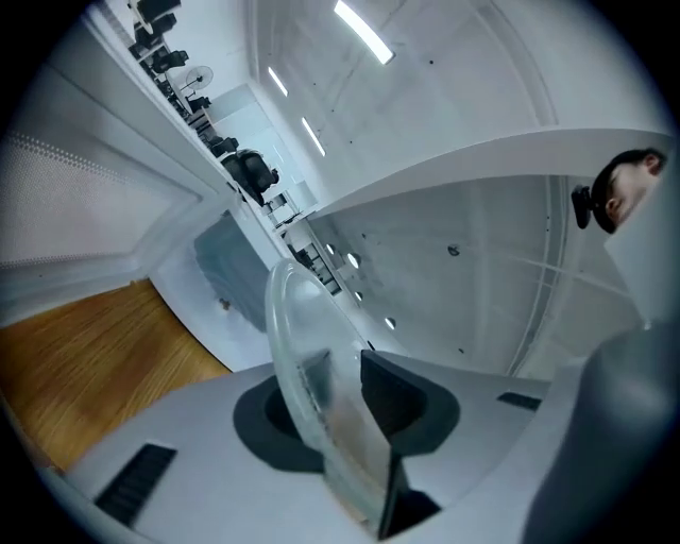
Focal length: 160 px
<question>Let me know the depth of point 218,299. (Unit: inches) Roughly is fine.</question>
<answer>It's about 13 inches away.</answer>
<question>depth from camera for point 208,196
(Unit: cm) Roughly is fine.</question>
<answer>Estimated at 16 centimetres.</answer>
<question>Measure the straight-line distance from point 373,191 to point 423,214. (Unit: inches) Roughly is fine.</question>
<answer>I'd say 41 inches.</answer>
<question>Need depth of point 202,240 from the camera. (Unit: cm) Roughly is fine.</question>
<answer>It's 30 centimetres away.</answer>
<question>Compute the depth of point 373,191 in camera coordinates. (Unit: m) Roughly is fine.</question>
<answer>The depth is 1.76 metres.</answer>
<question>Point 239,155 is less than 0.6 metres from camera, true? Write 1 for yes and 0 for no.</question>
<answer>0</answer>
